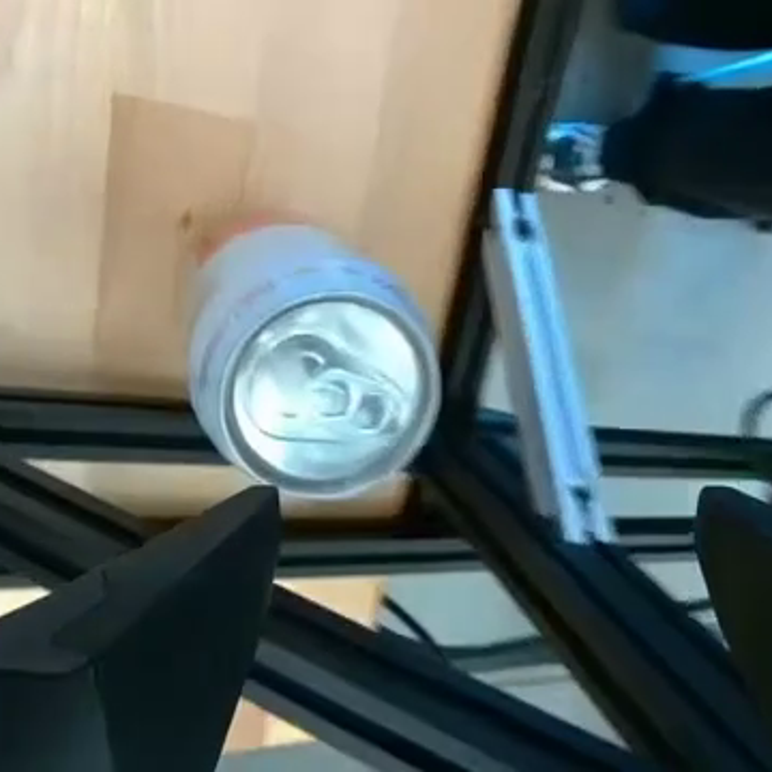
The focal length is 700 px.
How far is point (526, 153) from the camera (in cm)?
29.3
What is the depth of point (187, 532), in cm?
8.6
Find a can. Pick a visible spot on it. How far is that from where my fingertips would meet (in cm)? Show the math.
Where the fingertips would meet: pixel (484, 514), depth ≈ 11.0 cm
Can: pixel (316, 387), depth ≈ 19.5 cm
Ahead = object depth − fingertip depth = 19.5 − 11.0 = 8.5 cm
Right of the fingertips ≈ -3.9 cm
Down from the fingertips ≈ -2.1 cm
Straight-line distance = √(ahead² + right² + down²) = √(8.5² + (-3.9)² + (-2.1)²) = 9.6 cm
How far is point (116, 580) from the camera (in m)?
0.072
